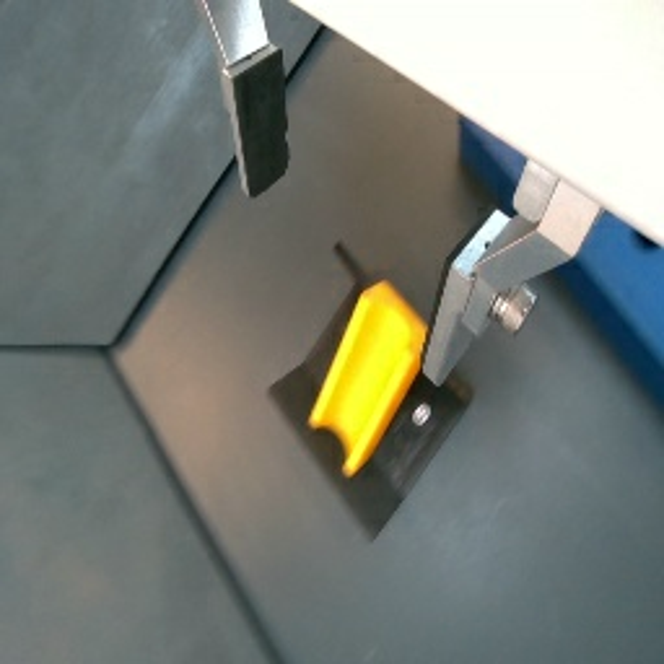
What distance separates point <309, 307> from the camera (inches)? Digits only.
14.5

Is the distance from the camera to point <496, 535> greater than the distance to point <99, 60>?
no

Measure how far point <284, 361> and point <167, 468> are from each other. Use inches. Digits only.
5.6

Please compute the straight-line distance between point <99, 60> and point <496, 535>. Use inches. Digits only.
17.7

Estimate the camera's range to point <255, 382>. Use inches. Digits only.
14.8

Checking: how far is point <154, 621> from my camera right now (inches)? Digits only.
12.6

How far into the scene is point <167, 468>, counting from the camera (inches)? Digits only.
15.4

